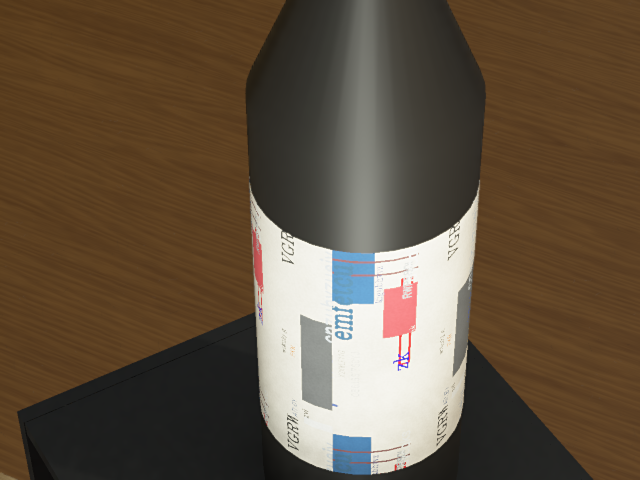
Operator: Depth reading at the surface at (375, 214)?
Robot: 0.5 m
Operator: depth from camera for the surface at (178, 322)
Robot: 2.3 m
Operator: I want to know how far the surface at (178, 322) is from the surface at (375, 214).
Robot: 1.8 m
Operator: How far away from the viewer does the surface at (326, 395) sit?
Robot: 0.6 m
